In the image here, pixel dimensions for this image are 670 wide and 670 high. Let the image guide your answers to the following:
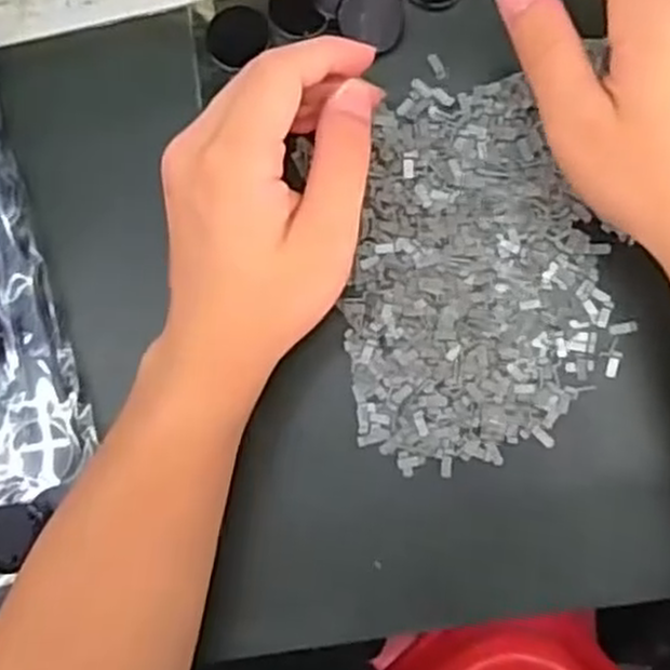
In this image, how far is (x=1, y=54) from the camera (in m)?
0.41

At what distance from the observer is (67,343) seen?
0.40 metres

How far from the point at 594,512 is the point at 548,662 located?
309 millimetres

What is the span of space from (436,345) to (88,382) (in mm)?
166

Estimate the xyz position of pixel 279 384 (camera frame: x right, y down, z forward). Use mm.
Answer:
(-26, 23, 392)

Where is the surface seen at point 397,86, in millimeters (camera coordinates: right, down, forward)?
(29, -114, 384)

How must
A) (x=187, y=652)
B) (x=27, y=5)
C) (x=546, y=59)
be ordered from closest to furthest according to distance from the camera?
1. (x=546, y=59)
2. (x=187, y=652)
3. (x=27, y=5)

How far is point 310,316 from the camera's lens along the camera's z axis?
1.122 ft

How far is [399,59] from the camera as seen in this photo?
0.39m

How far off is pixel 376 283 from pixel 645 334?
0.395ft

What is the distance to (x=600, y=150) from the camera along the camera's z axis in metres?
0.30

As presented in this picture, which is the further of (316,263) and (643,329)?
(643,329)

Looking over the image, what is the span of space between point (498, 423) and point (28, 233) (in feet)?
0.78

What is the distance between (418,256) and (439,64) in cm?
9.0

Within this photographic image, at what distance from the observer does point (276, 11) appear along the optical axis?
1.278 ft

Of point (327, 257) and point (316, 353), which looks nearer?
point (327, 257)

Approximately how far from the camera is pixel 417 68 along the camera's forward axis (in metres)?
0.39

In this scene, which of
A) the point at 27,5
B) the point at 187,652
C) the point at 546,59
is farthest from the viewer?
the point at 27,5

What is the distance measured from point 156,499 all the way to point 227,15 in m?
0.22

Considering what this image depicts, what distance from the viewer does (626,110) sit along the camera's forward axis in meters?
0.29

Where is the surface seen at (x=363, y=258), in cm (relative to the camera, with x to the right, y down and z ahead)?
(1.3, -3.5, 38.3)

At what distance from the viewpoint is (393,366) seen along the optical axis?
0.38 metres

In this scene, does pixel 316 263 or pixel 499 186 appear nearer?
pixel 316 263
